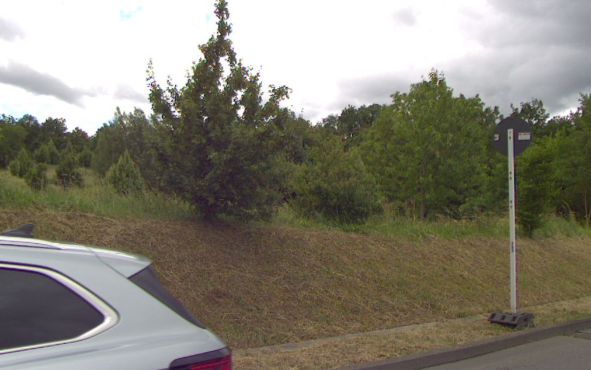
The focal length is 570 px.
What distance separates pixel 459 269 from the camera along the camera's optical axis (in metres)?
12.1

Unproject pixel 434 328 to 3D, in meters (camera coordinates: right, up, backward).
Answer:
(1.88, -1.91, -8.14)

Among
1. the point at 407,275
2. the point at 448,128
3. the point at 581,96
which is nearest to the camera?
the point at 407,275

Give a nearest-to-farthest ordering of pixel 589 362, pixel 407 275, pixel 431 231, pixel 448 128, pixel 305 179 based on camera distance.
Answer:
1. pixel 589 362
2. pixel 407 275
3. pixel 305 179
4. pixel 431 231
5. pixel 448 128

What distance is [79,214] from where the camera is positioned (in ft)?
26.6

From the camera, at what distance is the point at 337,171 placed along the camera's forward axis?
1319cm

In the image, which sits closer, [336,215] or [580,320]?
[580,320]

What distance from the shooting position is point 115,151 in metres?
70.5

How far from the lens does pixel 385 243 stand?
11785 millimetres

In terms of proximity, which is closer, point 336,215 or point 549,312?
point 549,312

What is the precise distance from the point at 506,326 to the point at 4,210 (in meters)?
7.36

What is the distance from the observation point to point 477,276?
1210cm

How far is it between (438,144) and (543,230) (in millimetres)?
5126

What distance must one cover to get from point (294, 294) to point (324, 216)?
968 cm

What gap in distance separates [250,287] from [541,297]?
1139cm

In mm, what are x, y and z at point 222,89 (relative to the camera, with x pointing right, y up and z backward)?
(-1215, 1490, -9391)

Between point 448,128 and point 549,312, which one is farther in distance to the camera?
point 448,128

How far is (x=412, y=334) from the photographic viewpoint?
7.81 m

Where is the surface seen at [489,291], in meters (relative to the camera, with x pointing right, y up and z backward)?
(3.68, -1.99, -11.55)

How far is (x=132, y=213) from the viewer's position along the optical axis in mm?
8795

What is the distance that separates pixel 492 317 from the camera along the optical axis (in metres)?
9.18

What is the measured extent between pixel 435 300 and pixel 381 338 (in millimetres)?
3301

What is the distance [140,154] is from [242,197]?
205 ft
